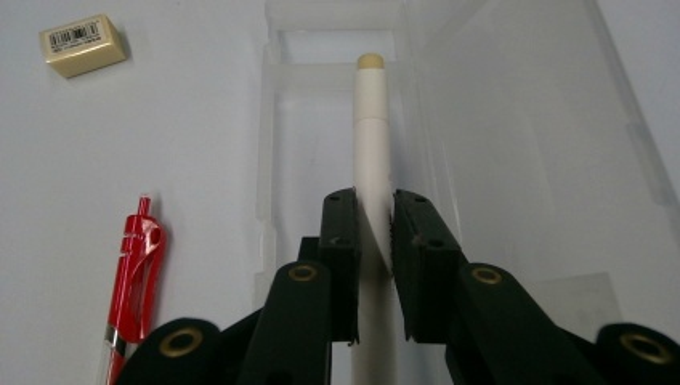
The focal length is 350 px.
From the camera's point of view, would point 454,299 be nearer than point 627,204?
Yes

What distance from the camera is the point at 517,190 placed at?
0.165 metres

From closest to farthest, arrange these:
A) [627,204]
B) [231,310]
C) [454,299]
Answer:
[454,299]
[231,310]
[627,204]

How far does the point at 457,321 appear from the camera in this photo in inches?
2.73

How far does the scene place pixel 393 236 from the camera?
0.308ft

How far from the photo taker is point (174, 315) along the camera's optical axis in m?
0.143

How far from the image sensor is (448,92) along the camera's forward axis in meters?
0.183

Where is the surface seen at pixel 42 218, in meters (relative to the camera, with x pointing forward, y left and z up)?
(0.155, 0.133, -0.012)

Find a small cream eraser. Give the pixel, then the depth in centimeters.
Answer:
(82,45), 17.2 centimeters

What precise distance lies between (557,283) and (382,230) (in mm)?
105

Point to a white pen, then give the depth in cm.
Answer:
(371,137), 10.8 cm

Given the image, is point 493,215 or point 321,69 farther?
point 321,69

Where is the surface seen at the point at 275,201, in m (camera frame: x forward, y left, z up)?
(0.160, 0.030, -0.004)

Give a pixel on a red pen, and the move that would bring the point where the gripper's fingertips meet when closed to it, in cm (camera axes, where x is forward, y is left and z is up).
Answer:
(135, 278), offset (2.6, 9.0, -2.8)

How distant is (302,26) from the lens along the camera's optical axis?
0.645 feet

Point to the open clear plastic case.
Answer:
(514, 137)

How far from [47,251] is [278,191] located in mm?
103

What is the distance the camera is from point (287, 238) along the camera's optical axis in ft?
0.507

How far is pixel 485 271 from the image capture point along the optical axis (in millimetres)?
70

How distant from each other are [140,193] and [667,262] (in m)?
0.241

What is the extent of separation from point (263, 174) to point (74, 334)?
100 millimetres
